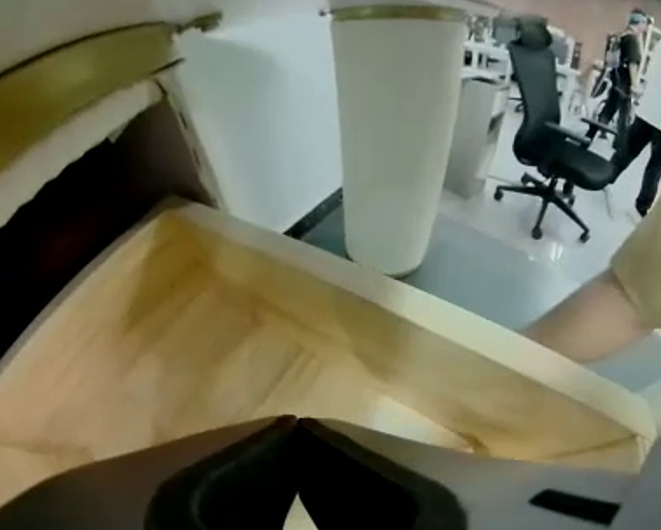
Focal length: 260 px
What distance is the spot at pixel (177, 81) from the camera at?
About 11.1 cm
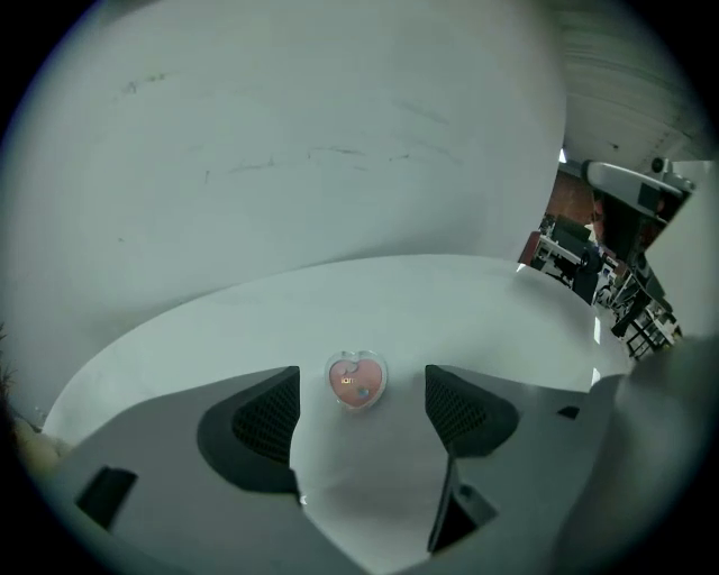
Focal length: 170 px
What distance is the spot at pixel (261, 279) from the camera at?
About 25.0 cm
